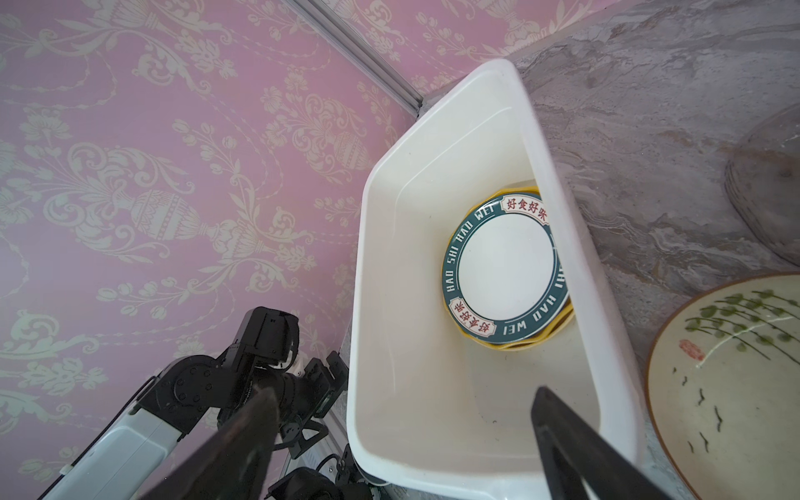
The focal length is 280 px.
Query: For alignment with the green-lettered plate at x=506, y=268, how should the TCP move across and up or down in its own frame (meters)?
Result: 0.135 meters to the right, then 0.100 meters down.
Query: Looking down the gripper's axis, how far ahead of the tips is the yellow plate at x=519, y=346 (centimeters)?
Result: 16.8 centimeters.
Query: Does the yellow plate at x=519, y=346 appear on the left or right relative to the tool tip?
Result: Right.
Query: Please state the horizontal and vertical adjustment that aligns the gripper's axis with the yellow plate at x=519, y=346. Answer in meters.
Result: 0.132 meters to the right, then 0.150 meters down.
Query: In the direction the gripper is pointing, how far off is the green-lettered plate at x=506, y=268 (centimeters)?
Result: 24.2 centimeters.
